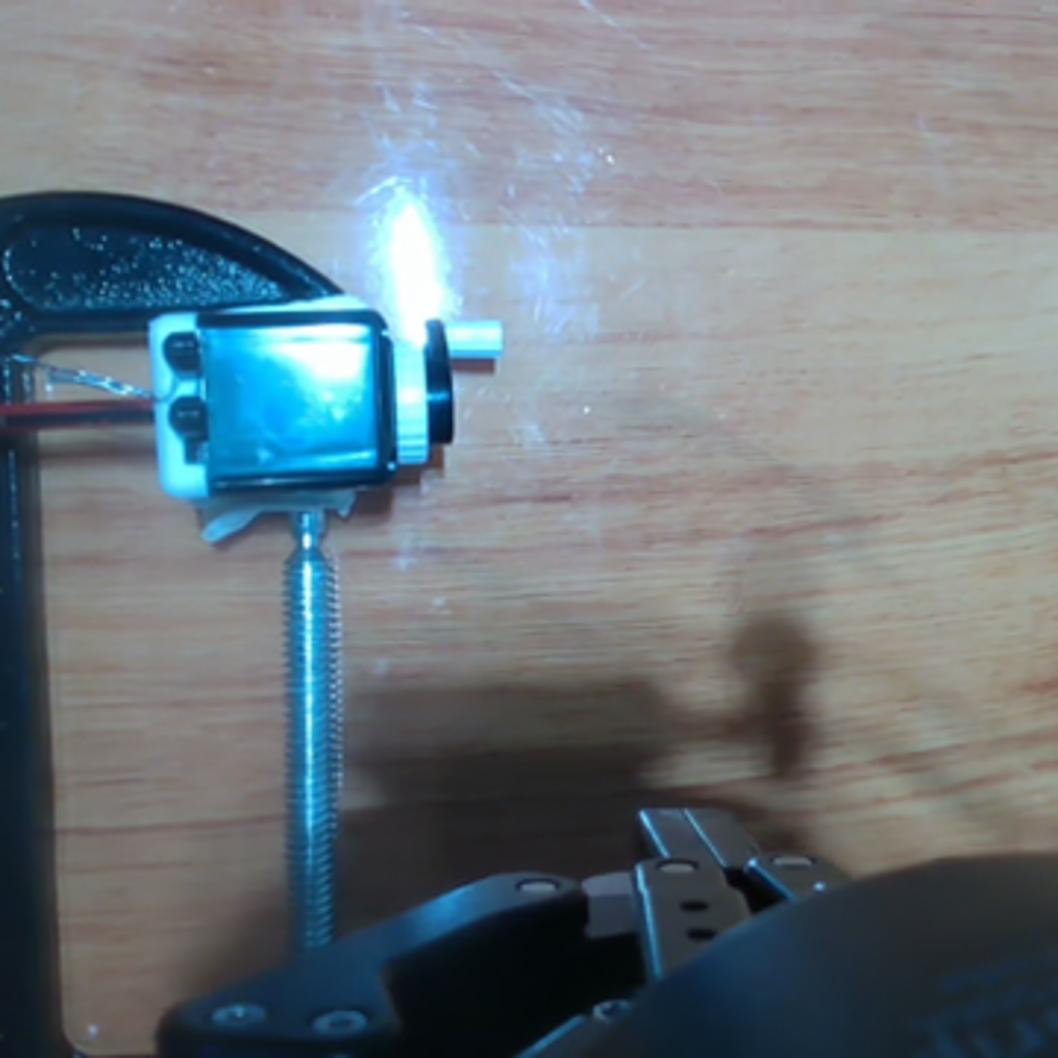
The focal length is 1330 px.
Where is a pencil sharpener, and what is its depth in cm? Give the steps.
Position in the image: (301, 401)
Edge pixels: (156, 408), (450, 386)
Size in pixels = √((450 - 156)² + (408 - 386)²) = 295 px
Physical size ≈ 7.7 cm
Depth = focal length × physical size / size in pixels = 1330 × 7.7 / 295 = 34.7 cm
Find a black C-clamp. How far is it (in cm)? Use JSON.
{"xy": [39, 268], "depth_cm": 38.6}
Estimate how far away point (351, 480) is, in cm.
33.5
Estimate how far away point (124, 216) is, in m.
0.386
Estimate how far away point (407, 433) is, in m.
0.341
